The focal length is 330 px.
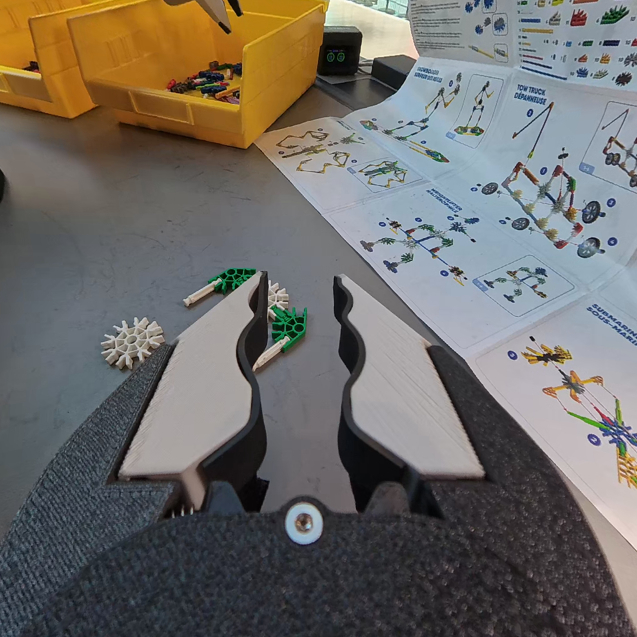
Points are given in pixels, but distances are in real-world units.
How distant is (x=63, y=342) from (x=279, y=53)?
38.5cm

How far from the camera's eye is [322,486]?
173 mm

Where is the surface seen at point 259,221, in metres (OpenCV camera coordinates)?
(-0.058, -0.093, 0.307)

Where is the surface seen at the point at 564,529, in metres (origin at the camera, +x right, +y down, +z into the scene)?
(0.041, 0.035, 0.058)

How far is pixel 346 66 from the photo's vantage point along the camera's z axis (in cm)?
57.0

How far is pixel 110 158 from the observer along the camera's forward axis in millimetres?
359

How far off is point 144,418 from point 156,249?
24.0 cm

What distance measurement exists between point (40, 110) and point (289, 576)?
0.599 meters

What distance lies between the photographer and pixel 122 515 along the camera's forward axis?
55 mm

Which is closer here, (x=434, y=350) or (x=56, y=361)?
(x=434, y=350)

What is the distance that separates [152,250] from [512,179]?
0.360m

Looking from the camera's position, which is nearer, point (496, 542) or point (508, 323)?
point (496, 542)

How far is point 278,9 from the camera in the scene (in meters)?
0.491

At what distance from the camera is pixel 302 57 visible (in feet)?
1.467

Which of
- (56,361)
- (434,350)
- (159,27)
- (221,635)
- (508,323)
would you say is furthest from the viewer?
(159,27)

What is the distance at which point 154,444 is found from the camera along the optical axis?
6.7 centimetres

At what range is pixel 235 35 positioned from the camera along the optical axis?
0.527 metres

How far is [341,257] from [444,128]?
10.38 inches

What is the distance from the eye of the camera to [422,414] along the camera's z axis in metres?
0.076

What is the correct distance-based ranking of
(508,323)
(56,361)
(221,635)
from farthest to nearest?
(508,323) → (56,361) → (221,635)

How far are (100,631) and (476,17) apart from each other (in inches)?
19.24

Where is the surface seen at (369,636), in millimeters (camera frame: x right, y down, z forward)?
(6, 40, 42)

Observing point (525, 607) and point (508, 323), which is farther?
point (508, 323)
